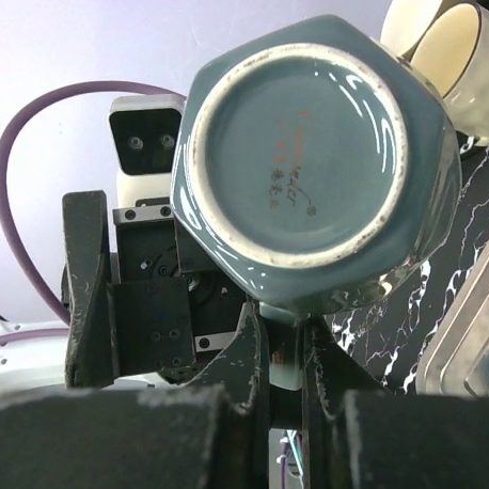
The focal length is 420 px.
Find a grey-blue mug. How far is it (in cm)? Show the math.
Location: (316, 168)
Endpoints: (219, 57), (410, 272)
Span in the image = √((410 - 219)² + (272 - 57)²) = 288 px
True span ≈ 6.0 cm
Depth = focal length · true span / span in the image = 420 · 6.0 / 288 = 8.8 cm
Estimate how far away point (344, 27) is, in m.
0.084
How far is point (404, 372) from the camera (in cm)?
41.6
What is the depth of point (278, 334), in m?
0.121
